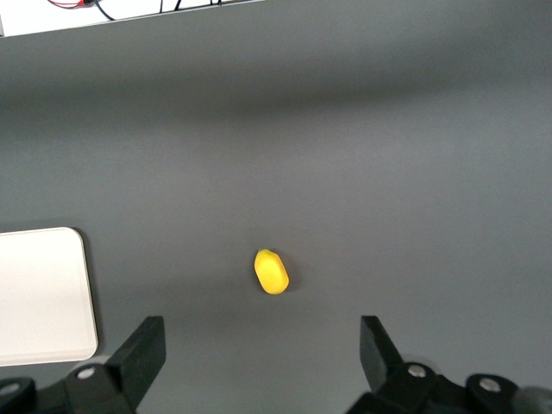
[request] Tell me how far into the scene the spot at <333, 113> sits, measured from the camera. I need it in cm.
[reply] Approx. 56.6 cm.
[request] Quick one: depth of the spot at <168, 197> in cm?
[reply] Approx. 59.6 cm.
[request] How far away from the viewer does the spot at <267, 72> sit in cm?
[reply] Approx. 57.1 cm.
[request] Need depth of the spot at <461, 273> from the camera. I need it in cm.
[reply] Approx. 57.7 cm.
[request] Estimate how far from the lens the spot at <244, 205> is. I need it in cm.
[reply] Approx. 58.9 cm.
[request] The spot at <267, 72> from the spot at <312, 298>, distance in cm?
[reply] Approx. 39.2 cm.
